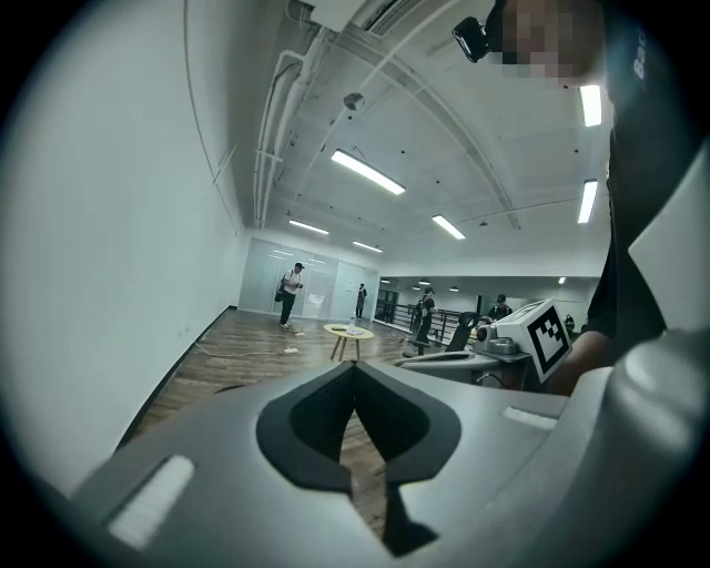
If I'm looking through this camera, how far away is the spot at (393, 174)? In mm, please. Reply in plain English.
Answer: The depth of the spot at (393, 174) is 2881 mm.
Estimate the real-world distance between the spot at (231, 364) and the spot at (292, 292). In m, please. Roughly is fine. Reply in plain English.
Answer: The direct distance between the spot at (231, 364) and the spot at (292, 292) works out to 2.03 m.
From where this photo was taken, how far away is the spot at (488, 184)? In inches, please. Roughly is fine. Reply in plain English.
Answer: The spot at (488, 184) sits 82 in from the camera.
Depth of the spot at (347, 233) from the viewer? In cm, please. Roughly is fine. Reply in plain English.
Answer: Along the camera's viewing axis, the spot at (347, 233) is 558 cm out.
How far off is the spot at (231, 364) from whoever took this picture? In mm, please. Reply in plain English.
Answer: The spot at (231, 364) is at a depth of 1671 mm.
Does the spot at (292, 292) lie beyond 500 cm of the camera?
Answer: no
